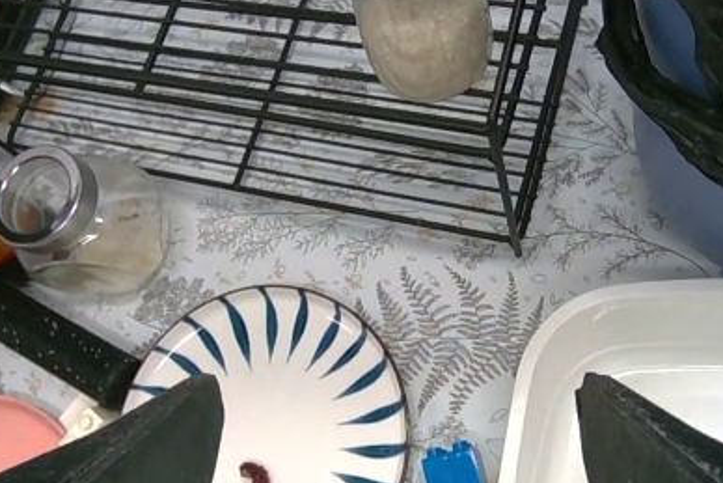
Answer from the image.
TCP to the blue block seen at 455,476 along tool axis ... 4.4 in
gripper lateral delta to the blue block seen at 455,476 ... 1.2 in right
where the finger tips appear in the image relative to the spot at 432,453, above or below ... Above
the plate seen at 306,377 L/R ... Left
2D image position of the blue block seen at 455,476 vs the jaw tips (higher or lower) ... Lower
